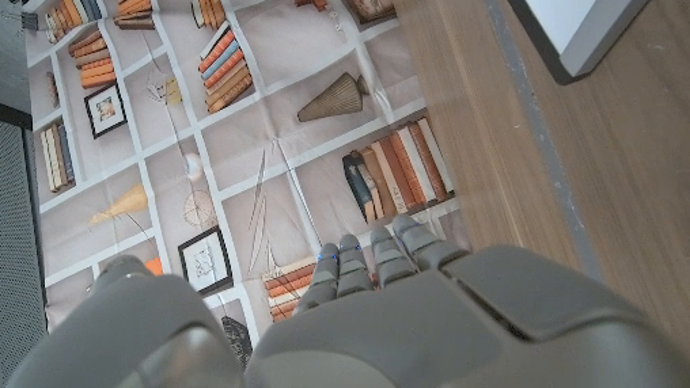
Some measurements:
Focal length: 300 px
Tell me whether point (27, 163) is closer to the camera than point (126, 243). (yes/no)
no
